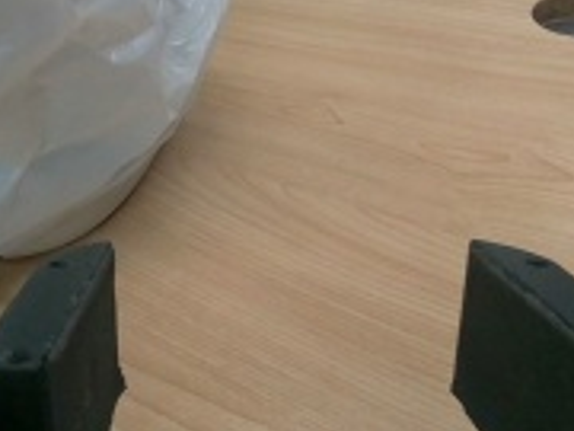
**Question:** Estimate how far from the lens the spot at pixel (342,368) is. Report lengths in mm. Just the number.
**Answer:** 222

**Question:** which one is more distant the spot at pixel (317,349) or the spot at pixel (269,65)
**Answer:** spot at pixel (269,65)

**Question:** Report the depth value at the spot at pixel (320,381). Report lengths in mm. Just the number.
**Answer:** 218

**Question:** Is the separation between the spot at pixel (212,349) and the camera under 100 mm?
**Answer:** no

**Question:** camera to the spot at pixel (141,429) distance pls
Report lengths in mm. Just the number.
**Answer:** 210

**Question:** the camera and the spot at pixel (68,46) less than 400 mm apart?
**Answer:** yes

